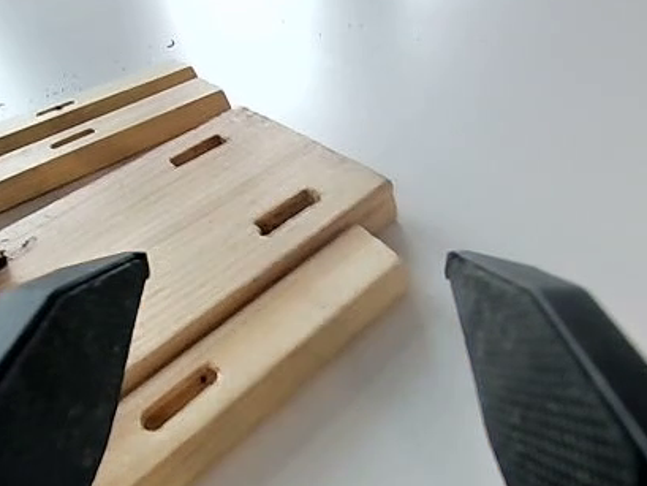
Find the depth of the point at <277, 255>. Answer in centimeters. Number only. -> 20.9
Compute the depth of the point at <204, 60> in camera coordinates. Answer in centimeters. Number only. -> 43.4
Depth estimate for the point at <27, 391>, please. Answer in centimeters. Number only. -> 6.2
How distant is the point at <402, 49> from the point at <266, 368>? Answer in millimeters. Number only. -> 310
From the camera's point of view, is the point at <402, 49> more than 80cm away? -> no
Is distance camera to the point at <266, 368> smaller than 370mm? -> yes
